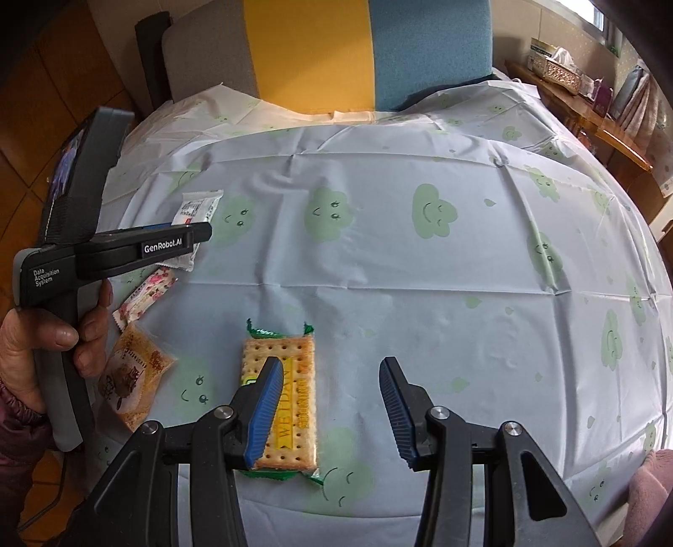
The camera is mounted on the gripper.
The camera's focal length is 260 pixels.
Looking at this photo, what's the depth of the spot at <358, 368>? 16.5 cm.
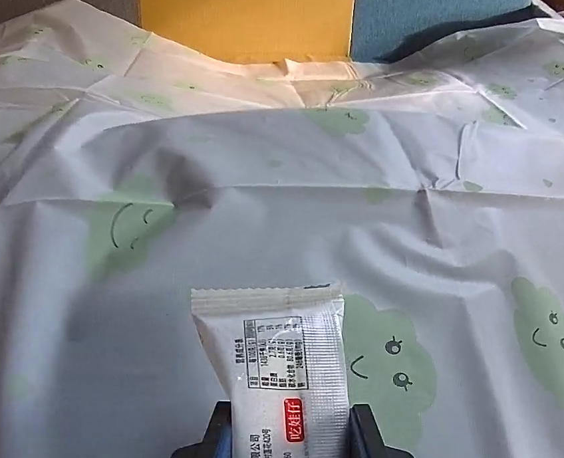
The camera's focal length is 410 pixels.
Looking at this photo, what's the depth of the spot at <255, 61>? 68.9 cm.
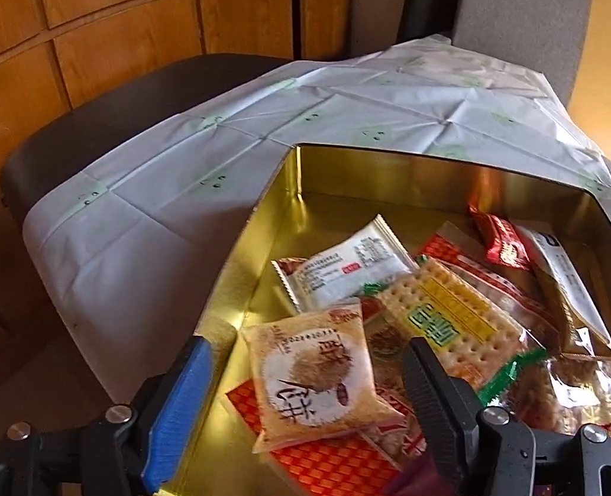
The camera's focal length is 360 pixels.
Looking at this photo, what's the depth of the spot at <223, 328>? 19.7 cm.
